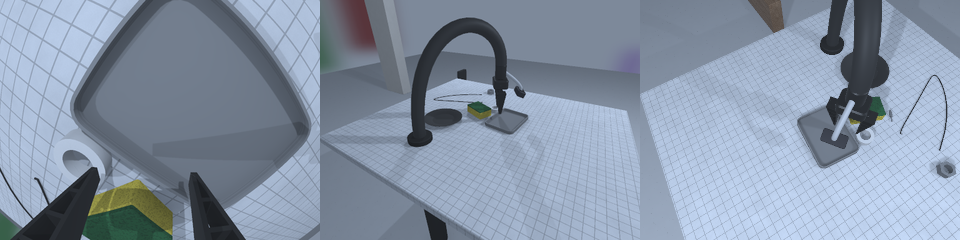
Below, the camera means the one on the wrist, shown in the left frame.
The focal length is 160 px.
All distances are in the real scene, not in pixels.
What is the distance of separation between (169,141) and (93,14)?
0.374ft

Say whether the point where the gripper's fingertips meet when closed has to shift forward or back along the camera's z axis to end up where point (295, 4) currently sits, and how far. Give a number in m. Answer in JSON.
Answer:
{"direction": "back", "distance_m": 0.028}

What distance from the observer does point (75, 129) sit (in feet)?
0.43

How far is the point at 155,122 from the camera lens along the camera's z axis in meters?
0.12

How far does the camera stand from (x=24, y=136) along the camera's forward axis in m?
0.14

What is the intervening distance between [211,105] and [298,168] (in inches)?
5.72

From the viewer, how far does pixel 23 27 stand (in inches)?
3.74

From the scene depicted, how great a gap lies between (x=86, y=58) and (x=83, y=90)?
0.03 m

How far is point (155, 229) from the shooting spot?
0.12m

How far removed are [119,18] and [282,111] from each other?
0.15 meters

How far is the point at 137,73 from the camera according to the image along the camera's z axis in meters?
0.11

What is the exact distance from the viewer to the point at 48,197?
0.18 metres

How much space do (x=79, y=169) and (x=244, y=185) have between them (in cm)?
16.4

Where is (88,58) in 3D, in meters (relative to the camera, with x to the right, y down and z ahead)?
(-0.054, -0.046, 0.107)

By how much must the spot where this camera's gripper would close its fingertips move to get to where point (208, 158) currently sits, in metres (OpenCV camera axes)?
(0.052, -0.006, 0.027)

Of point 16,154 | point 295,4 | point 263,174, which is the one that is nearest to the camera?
point 295,4

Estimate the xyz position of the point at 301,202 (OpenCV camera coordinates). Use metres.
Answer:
(0.223, 0.130, 0.162)

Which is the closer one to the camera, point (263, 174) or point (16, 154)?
point (263, 174)

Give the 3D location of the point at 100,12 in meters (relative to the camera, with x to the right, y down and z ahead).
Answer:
(-0.043, -0.077, 0.093)

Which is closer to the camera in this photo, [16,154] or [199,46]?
[199,46]

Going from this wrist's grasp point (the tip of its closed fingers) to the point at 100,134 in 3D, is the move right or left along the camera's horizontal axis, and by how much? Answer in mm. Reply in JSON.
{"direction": "left", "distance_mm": 35}

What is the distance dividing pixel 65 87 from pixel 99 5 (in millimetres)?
70

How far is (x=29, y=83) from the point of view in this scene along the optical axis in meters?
0.12

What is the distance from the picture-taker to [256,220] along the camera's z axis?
175 mm

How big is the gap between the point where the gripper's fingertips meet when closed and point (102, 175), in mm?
43

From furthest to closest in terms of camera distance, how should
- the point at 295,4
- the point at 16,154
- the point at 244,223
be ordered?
the point at 244,223 > the point at 16,154 > the point at 295,4
